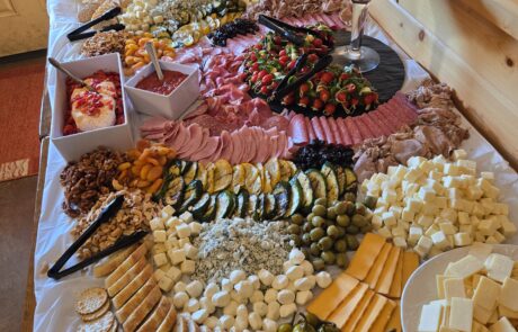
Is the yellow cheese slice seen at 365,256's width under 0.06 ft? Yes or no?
No.
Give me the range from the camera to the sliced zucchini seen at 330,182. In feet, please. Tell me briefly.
Roughly 4.1 ft.
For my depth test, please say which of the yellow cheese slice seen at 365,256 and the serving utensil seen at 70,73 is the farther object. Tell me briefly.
The serving utensil, by depth.
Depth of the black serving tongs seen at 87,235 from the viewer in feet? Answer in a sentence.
I'd estimate 3.9 ft.
